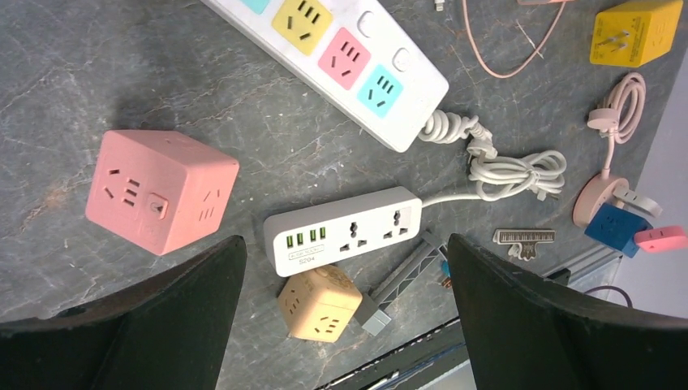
Which one, the matte pink cube adapter @ 163,176 or the white socket strip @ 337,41, is not the rightmost of the two?
the matte pink cube adapter
Moving straight from the camera at a steady speed, which of the matte pink cube adapter @ 163,176 or the white adapter @ 319,235 would be reached later?
the white adapter
For someone looking through this camera's viewfinder, is the matte pink cube adapter @ 163,176 on their right or left?
left
